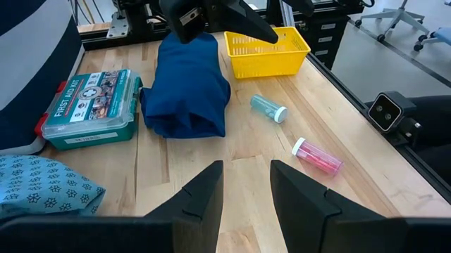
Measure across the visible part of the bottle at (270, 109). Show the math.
Actual size ≈ 6.5 cm
Opposite edges: (251, 100), (286, 117)
Size in the image = √((286 − 251)² + (117 − 100)²) = 39 px
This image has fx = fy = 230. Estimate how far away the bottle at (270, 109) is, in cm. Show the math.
Depth = focal length × actual size ÷ size in the image = 230 × 6.5 ÷ 39 = 38.3 cm
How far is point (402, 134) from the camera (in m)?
0.323
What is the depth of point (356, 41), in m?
2.278
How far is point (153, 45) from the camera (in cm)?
57.9
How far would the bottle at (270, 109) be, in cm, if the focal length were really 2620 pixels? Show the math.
Depth = focal length × actual size ÷ size in the image = 2620 × 6.5 ÷ 39 = 436.7 cm
